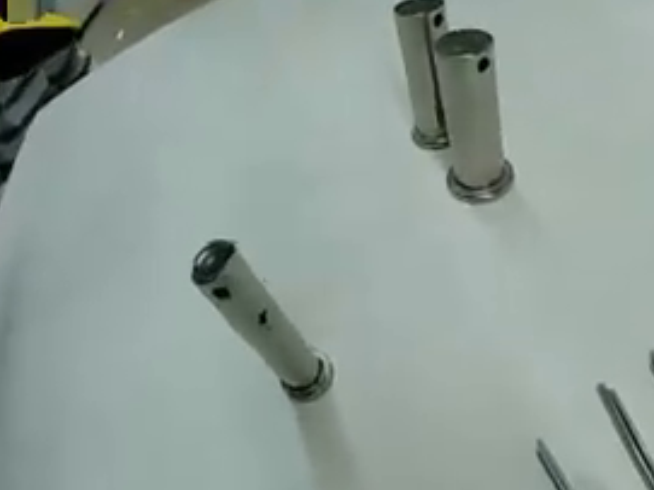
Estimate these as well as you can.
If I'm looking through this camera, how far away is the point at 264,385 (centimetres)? 17.1 centimetres.
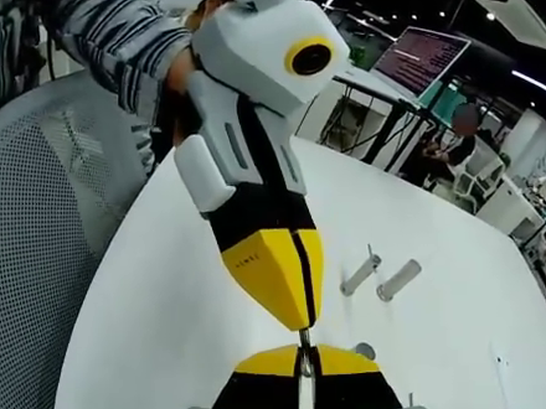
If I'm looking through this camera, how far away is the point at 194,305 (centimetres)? 21.8 centimetres.
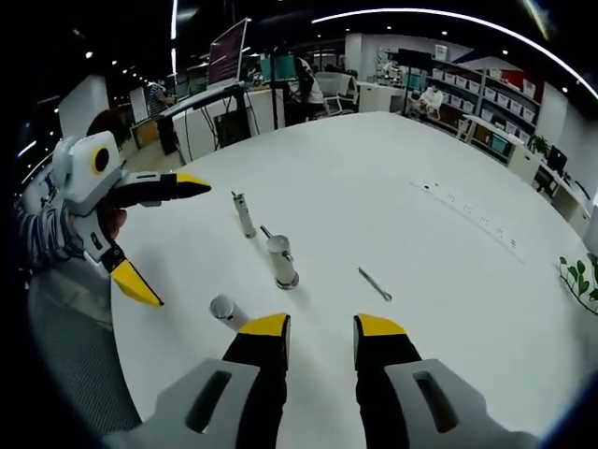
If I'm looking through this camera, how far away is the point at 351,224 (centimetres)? 26.8 centimetres.
